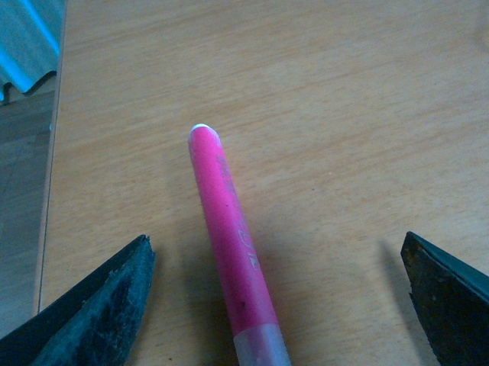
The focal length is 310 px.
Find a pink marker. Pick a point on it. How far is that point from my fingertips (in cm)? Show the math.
Where the fingertips would meet: at (275, 242), depth ≈ 10.2 cm
Pink marker: at (258, 341), depth ≈ 9.1 cm
Ahead = object depth − fingertip depth = 9.1 − 10.2 = -1.1 cm
Right of the fingertips ≈ -0.6 cm
Down from the fingertips ≈ 2.8 cm
Distance = √(ahead² + right² + down²) = √((-1.1)² + (-0.6)² + 2.8²) = 3.1 cm
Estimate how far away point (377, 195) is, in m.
0.132
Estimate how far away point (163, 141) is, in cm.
16.9
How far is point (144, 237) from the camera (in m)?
0.093
